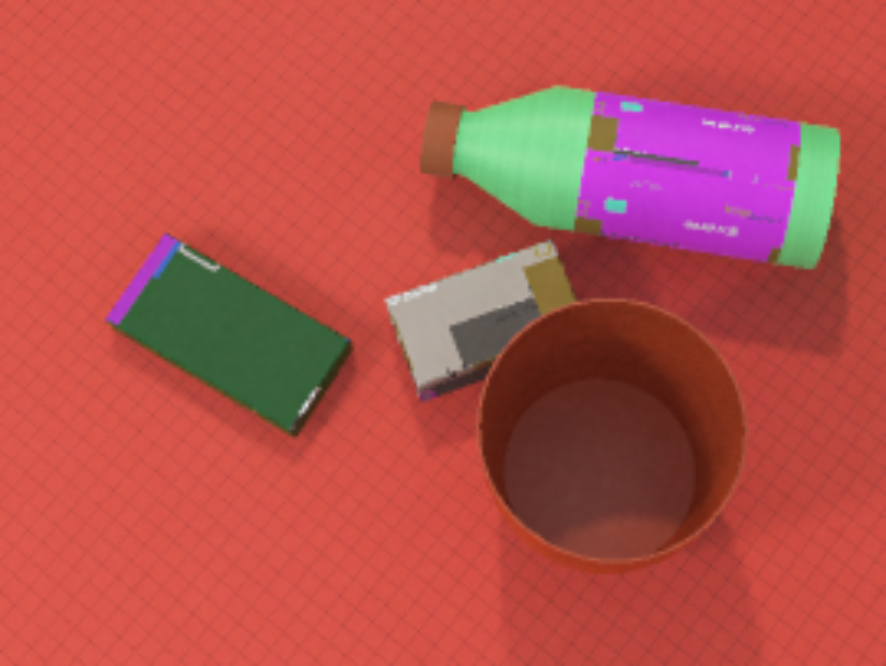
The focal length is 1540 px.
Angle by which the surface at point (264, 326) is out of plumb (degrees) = 90
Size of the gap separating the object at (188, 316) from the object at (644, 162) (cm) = 7.3
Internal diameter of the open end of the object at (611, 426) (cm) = 9.1
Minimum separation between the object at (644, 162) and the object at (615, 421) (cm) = 4.7
